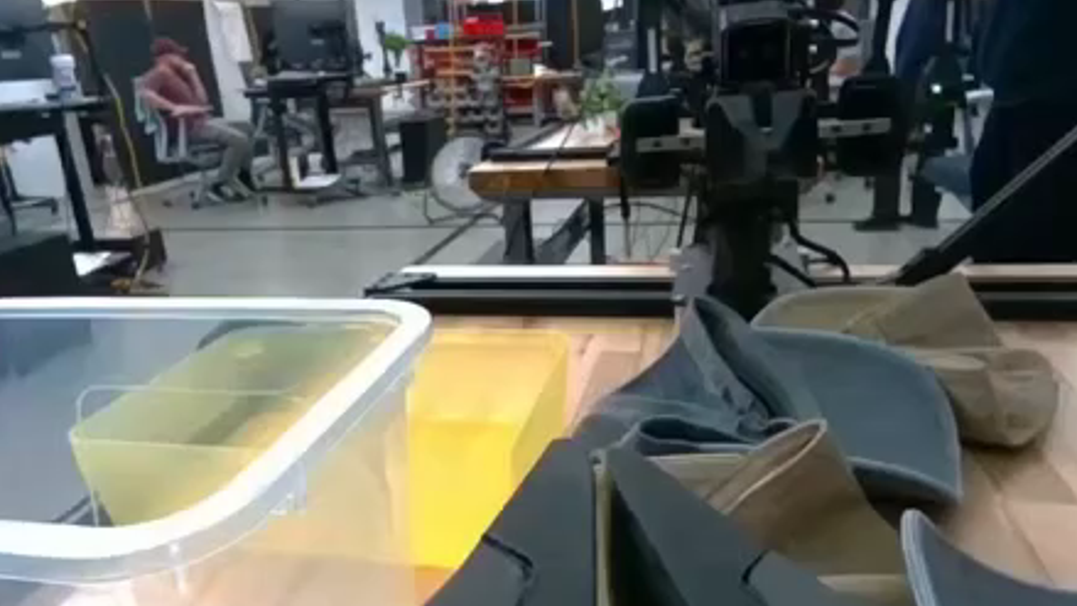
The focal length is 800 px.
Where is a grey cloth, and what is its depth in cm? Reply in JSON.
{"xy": [742, 381], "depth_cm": 54.3}
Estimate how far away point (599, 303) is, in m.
0.805
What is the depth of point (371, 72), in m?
5.259
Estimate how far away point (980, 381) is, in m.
0.512
